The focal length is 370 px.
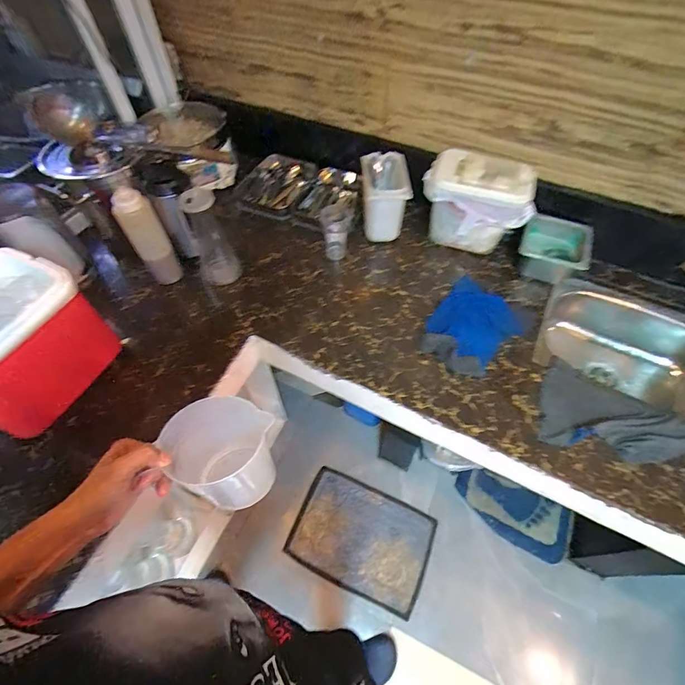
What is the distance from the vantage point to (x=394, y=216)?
1.029 meters

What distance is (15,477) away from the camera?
0.753 meters

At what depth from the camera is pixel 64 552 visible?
1.296 feet

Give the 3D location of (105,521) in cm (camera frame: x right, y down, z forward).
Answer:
(-26.6, 20.1, 41.1)

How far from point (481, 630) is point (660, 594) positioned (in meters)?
0.611

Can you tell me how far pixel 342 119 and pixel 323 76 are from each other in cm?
13.3

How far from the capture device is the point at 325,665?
508mm

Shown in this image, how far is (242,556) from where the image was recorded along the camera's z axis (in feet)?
4.179

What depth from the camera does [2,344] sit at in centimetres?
62.1

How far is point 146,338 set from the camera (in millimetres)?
938

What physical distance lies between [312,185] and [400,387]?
76.9 centimetres

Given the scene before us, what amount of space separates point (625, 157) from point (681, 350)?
526 mm

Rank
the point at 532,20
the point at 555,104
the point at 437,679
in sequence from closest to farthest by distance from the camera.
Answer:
1. the point at 532,20
2. the point at 555,104
3. the point at 437,679

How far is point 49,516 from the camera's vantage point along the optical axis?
1.257 ft

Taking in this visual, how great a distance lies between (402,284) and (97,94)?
4.501ft

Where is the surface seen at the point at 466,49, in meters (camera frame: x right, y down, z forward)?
(0.286, -0.678, 0.846)

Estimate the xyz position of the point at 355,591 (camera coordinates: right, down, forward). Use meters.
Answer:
(0.045, 0.851, 1.253)

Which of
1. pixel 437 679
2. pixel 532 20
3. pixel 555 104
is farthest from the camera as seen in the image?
pixel 437 679

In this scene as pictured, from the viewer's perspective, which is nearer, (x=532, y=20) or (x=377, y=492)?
(x=532, y=20)

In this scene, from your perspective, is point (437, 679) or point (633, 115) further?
point (437, 679)

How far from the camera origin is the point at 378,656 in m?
1.143

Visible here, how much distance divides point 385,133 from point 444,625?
62.19 inches

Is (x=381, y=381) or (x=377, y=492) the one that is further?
(x=377, y=492)
